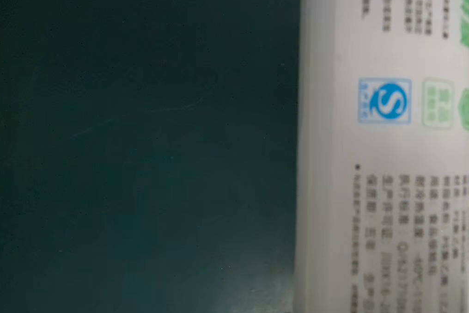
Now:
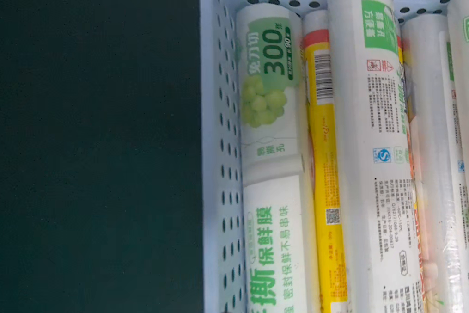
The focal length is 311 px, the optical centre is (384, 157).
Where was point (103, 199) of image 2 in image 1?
[216, 140]
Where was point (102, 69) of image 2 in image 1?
[218, 7]
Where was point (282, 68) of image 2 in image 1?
hidden
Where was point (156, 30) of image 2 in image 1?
out of view
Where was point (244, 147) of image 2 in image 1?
hidden
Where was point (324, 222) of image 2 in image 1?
hidden
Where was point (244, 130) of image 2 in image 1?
hidden
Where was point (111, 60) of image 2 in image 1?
[227, 0]
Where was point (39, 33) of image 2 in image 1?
out of view
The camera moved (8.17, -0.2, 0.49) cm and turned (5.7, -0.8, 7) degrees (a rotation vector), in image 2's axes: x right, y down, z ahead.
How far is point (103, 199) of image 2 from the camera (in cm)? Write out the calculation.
In image 1: (216, 140)
Lens distortion: small
Without the rotation = (216, 140) rotated by (-5.7, 0.8, -7) degrees = (222, 191)
Shift in x = 222 - 103 = 119 px
Pixels from centre = 222 - 384 = -162 px
Depth = (focal length * move right - pixels from centre * move ahead) / shift = (311 * 8.17 - (-162) * 0.49) / 119 = (2540.87 - (-79.38)) / 119 = 2620.25 / 119 = 22.0 cm
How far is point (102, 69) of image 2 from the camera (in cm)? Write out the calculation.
In image 1: (218, 7)
Lens distortion: small, but non-square pixels can throw off triangulation
Depth: about 22.8 cm
